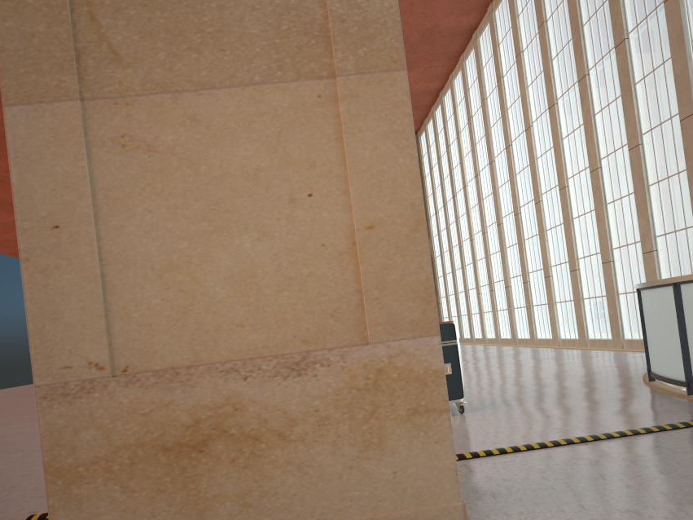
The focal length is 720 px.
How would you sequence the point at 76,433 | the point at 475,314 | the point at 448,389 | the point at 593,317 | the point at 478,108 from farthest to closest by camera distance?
the point at 475,314 → the point at 478,108 → the point at 593,317 → the point at 448,389 → the point at 76,433

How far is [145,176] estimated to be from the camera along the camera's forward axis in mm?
5502

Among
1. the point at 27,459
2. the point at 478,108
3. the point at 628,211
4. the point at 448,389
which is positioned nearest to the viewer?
the point at 448,389

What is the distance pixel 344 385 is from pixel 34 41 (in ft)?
11.3

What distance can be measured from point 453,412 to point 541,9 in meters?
23.9

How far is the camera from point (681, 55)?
20700 millimetres

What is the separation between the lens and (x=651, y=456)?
682cm

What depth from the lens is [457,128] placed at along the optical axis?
47.4 meters

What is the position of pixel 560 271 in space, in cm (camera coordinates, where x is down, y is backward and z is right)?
(49, -3194, 956)

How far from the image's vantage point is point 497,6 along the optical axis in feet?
121

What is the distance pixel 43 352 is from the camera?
5.29 metres

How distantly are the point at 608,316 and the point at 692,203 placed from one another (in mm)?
7679

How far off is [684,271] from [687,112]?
4.68 metres

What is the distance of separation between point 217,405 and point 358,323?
1.22 meters

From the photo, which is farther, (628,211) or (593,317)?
(593,317)

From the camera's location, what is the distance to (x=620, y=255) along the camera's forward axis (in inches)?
1022

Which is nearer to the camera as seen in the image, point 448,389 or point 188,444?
point 188,444

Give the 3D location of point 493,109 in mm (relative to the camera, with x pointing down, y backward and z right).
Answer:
(-8147, -39673, 7986)

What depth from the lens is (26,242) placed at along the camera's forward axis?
211 inches

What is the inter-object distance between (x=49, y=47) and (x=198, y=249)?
1.85 meters

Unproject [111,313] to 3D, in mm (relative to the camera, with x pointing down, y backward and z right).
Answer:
(398, -5379, -1743)

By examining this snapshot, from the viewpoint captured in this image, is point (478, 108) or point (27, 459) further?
point (478, 108)

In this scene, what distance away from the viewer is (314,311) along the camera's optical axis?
547 cm
